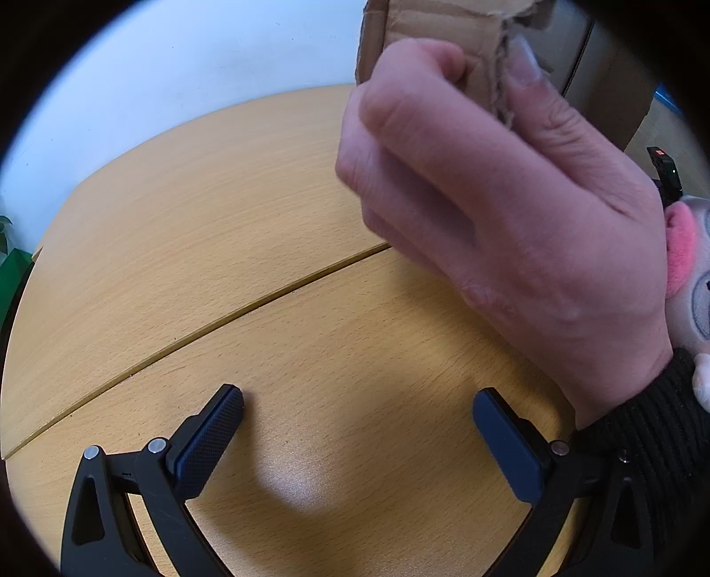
> Depth of point column 342, row 282 from the viewer (cm)? No need to be exact.
It's roughly 15 cm from the lens.
> Depth of point column 320, row 419 from the viewer (cm)? No need to be exact.
It's roughly 11 cm from the lens.
> Depth of point column 303, row 265 from the viewer (cm)? No need to be exact.
It's roughly 16 cm from the lens.
> Depth of point column 380, row 327 from the viewer (cm)? No need to be exact.
It's roughly 13 cm from the lens.
